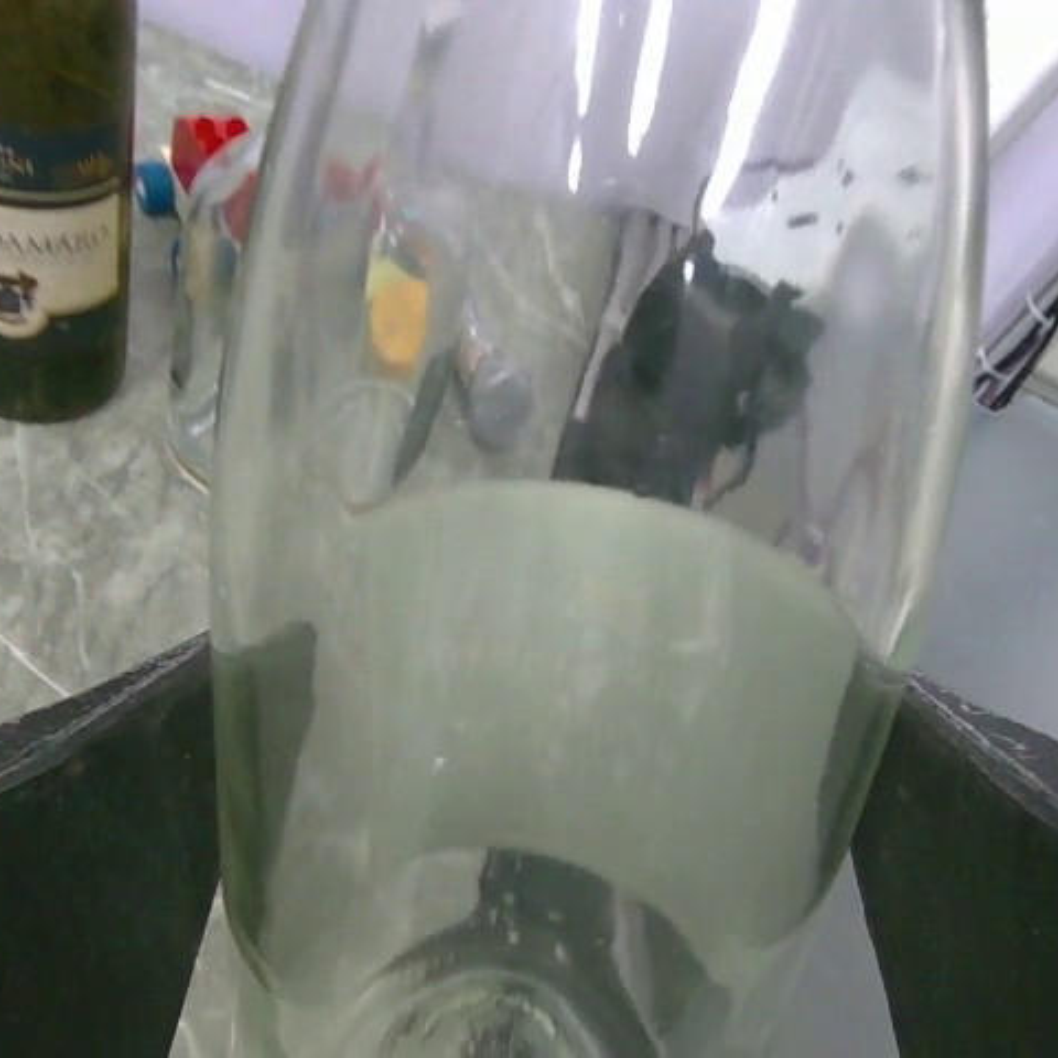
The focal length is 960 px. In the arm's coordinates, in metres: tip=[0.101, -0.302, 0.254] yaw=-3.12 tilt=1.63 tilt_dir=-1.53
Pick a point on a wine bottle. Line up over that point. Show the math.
Wine bottle: at (16, 67)
Going straight down, the gripper lands at: (303, 1042)
Offset right in the picture ≈ -0.165 m
Offset up in the picture ≈ 0.222 m
Picture right, in the arm's axes = (cos(yaw), sin(yaw)) = (cos(-3.12), sin(-3.12)) = (-1.000, -0.022)
Picture up, in the arm's axes = (-sin(yaw), cos(yaw)) = (0.022, -1.000)
Move = offset right · picture right + offset up · picture up = -0.165 · (-1.000, -0.022) + 0.222 · (0.022, -1.000) = (0.170, -0.218) m
Target = tip + move = (0.101, -0.302) + (0.170, -0.218) = (0.271, -0.520) m
Distance to move = √(0.170² + (-0.218)²) = 0.276 m
Lined up before the move (within 0.02 m)? 0.276 ≥ 0.02, so no
